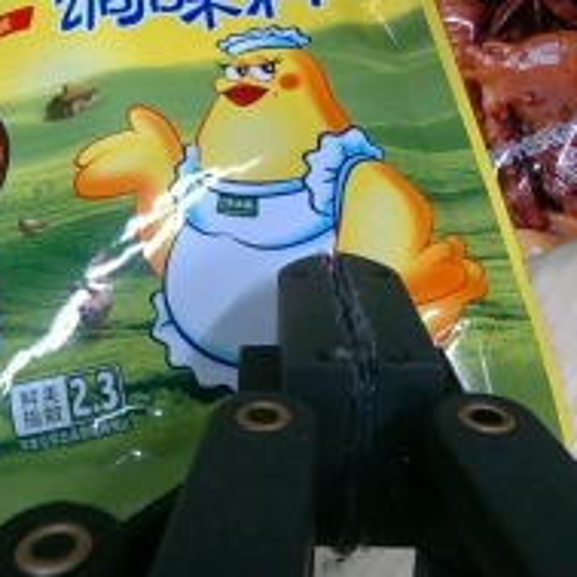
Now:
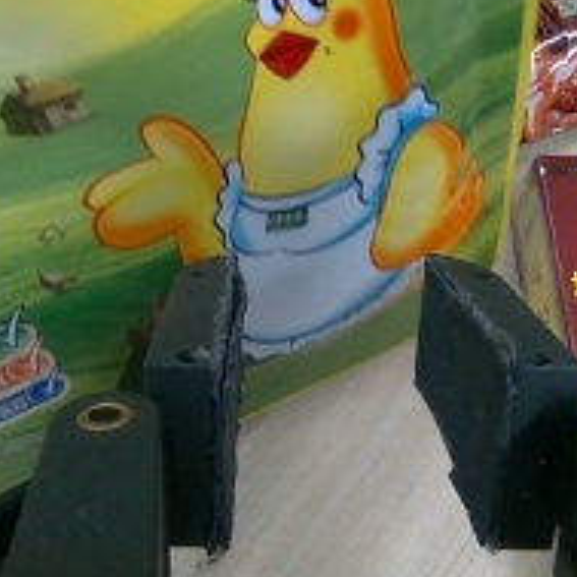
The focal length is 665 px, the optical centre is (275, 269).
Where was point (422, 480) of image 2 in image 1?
out of view
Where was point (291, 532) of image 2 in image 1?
out of view
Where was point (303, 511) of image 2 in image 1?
out of view
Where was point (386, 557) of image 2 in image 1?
out of view
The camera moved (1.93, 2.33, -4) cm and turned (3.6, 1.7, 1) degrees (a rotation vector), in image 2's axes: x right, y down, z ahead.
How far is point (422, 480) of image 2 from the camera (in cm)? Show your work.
In image 1: out of view, so can't triangulate
Depth by eye: about 14.7 cm
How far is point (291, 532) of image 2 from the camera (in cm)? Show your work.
In image 1: out of view, so can't triangulate
Depth by eye: about 14.3 cm
